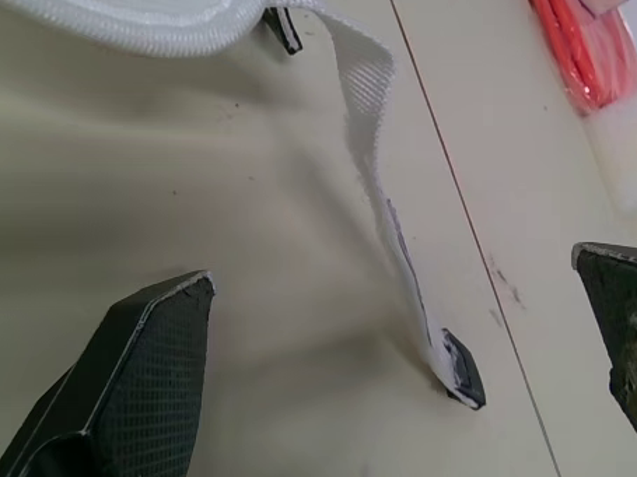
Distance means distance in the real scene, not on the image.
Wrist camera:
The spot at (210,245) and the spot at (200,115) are 3.3 centimetres apart.
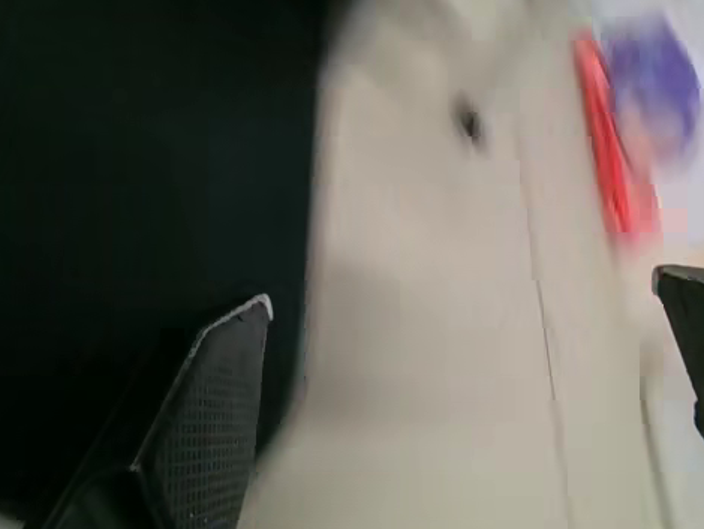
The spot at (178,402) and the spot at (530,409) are 25.9 centimetres apart.
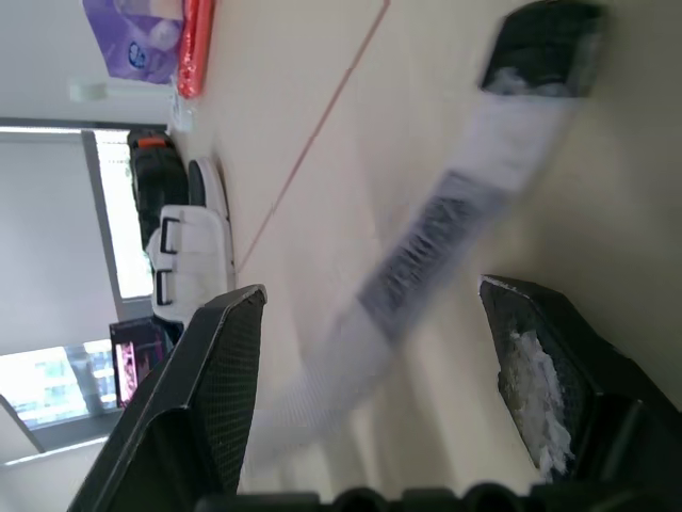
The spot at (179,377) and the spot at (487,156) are 7.7 centimetres apart.
